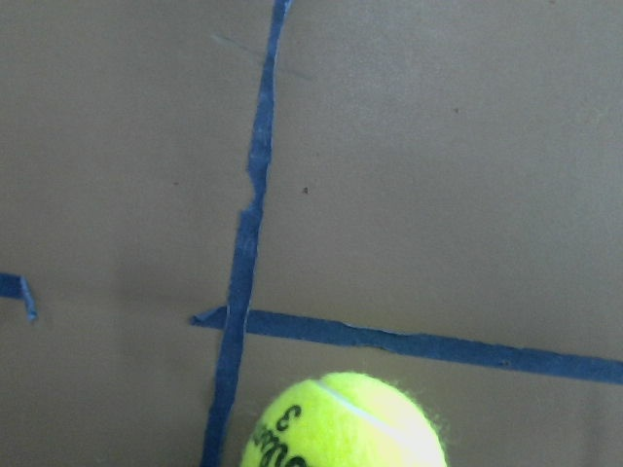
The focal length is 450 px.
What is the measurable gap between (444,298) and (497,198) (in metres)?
0.049

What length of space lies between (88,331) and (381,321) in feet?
0.405

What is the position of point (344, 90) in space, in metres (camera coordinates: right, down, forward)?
(0.014, -0.062, 0.196)

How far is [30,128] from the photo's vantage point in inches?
7.67

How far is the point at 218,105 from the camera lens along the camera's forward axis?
196 millimetres

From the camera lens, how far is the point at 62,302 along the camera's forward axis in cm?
19.0

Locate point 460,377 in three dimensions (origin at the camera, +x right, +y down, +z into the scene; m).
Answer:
(0.062, 0.061, 0.188)

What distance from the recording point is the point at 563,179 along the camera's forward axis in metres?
0.194

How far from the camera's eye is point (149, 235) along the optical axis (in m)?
0.192

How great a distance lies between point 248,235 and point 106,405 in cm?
9.2

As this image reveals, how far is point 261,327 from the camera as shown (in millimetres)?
189

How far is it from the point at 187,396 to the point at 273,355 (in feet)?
0.129

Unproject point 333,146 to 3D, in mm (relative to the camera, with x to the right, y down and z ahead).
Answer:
(9, -37, 195)

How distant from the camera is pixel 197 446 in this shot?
186 millimetres

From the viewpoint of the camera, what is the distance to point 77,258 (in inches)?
7.53

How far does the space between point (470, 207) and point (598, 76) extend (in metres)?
0.082

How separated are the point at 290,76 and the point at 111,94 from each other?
78mm

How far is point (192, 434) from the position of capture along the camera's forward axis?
0.186m
